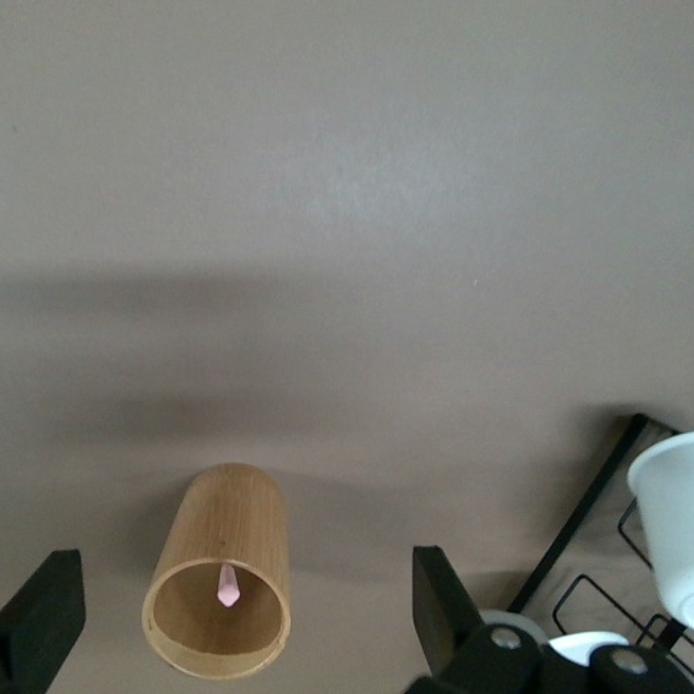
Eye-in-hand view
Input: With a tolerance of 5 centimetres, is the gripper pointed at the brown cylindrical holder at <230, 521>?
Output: nope
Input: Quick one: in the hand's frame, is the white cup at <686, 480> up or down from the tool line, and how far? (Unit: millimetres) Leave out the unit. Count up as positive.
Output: -32
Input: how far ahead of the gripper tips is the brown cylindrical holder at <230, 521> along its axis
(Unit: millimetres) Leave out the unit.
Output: 171
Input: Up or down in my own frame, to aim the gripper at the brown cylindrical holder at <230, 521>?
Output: down
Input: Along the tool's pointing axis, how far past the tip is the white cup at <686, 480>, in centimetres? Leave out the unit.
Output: 14.5
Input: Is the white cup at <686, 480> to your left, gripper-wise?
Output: nope
